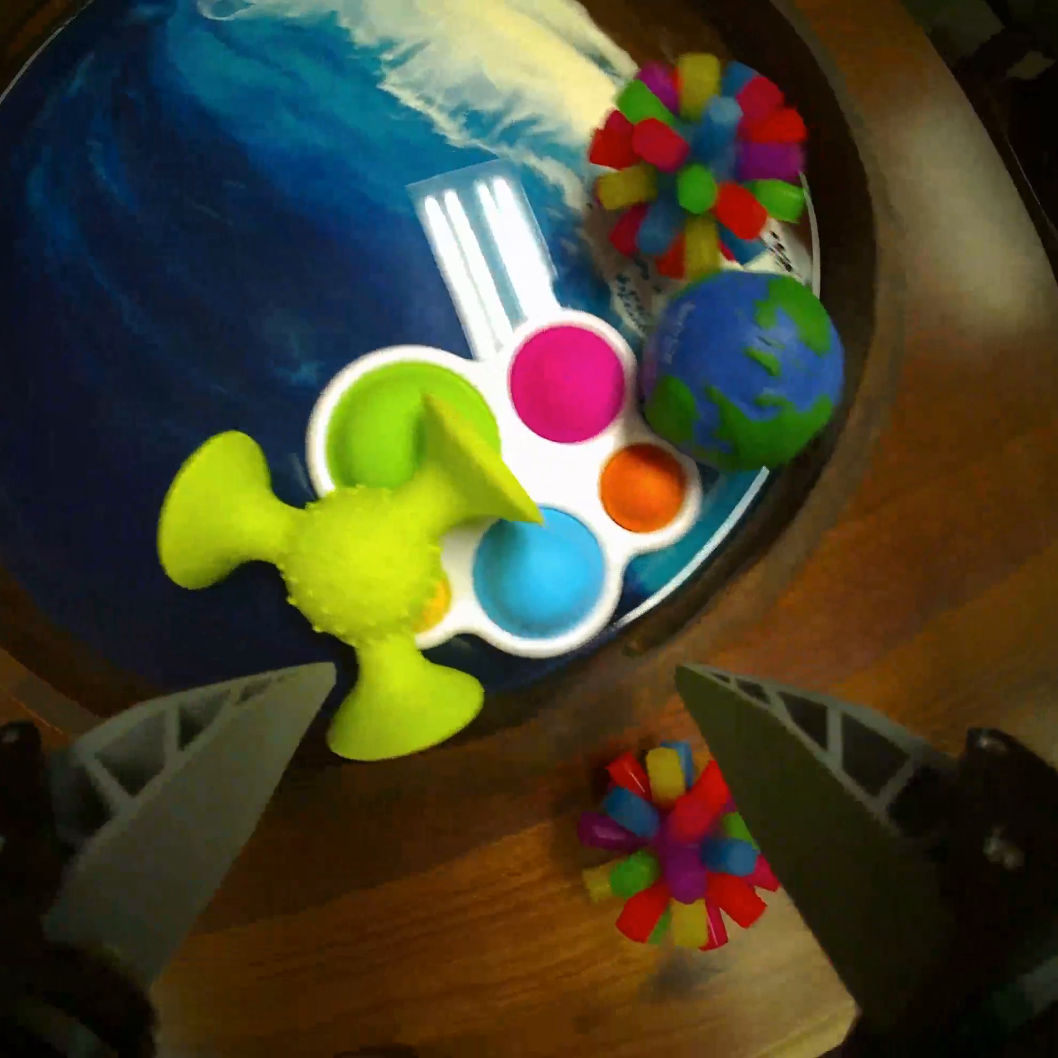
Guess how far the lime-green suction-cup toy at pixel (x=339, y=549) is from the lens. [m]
About 0.135 meters from the camera.

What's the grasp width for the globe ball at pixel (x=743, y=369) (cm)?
About 6.0 centimeters across.

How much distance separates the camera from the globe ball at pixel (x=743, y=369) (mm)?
140 millimeters, roughly.

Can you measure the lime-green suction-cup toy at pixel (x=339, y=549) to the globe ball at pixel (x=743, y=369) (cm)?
Straight line: 12.1 centimeters.

